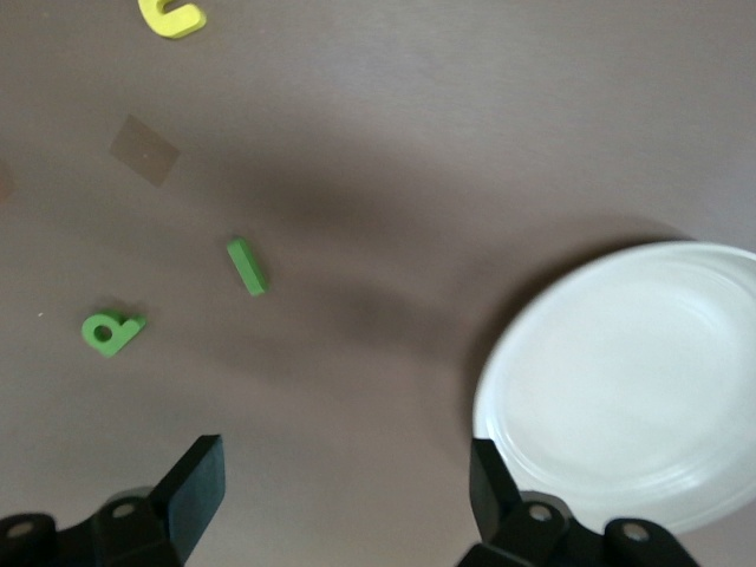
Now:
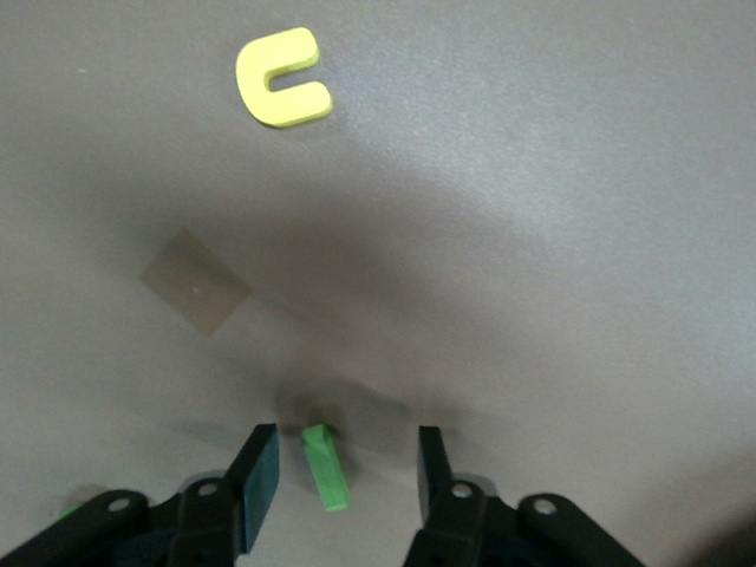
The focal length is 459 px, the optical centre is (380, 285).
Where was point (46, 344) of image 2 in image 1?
[60, 203]
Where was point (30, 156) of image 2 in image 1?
[24, 76]
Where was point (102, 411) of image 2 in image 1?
[102, 245]
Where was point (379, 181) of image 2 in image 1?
[246, 67]
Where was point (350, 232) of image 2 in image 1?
[234, 104]
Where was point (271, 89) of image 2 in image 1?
[163, 12]
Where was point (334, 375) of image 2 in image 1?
[242, 203]
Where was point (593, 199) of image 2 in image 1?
[387, 62]
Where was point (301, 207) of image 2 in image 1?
[200, 91]
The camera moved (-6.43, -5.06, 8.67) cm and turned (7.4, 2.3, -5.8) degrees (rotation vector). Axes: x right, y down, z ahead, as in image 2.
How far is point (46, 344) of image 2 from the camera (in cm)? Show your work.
Same point in image 1: (60, 203)
Lens distortion: small
Corrected for the turn = (60, 203) rotated by (-7.4, -2.3, 5.8) degrees = (46, 229)
Disparity in y = 229 - 344 = -115 px
Pixels from centre = 229 - 285 = -56 px
Depth = (focal length * move down - pixels from centre * move ahead) / disparity = (459 * (-5.06) - (-56) * 8.67) / (-115) = (-2322.54 - (-485.52)) / (-115) = -1837.02 / (-115) = 16.0 cm
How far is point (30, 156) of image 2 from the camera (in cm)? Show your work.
Same point in image 1: (24, 76)
Lens distortion: small
Corrected for the turn = (24, 76) rotated by (-7.4, -2.3, 5.8) degrees = (34, 104)
Disparity in y = 104 - 156 = -52 px
Pixels from centre = 104 - 285 = -181 px
Depth = (focal length * move down - pixels from centre * move ahead) / disparity = (459 * (-5.06) - (-181) * 8.67) / (-52) = (-2322.54 - (-1569.27)) / (-52) = -753.27 / (-52) = 14.5 cm
